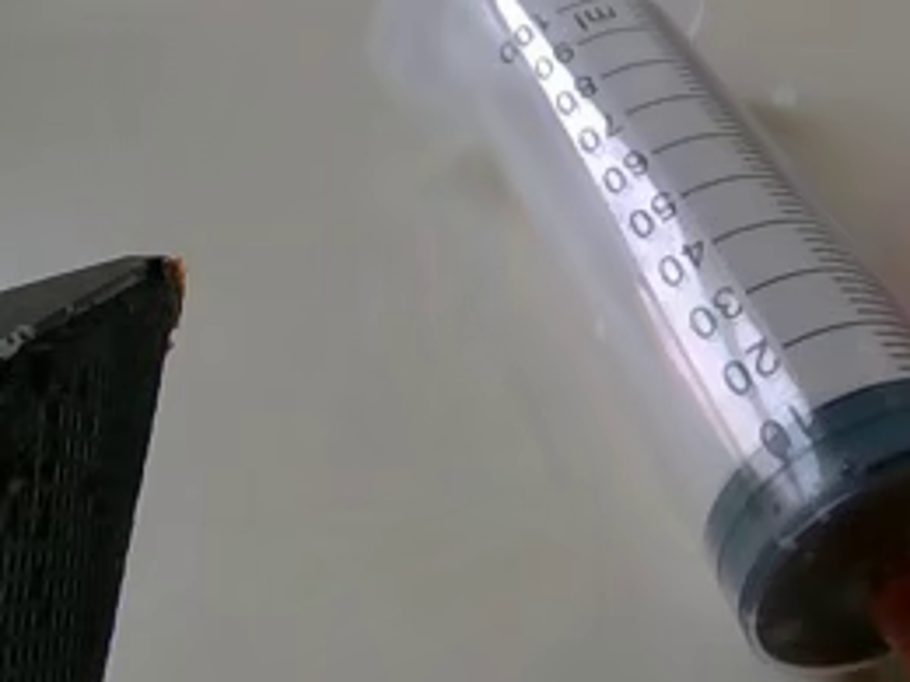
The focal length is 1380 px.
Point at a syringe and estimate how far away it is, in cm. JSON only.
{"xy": [852, 487], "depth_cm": 14.1}
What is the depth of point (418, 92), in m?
0.257
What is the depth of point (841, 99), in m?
0.251
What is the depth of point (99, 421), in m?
0.085
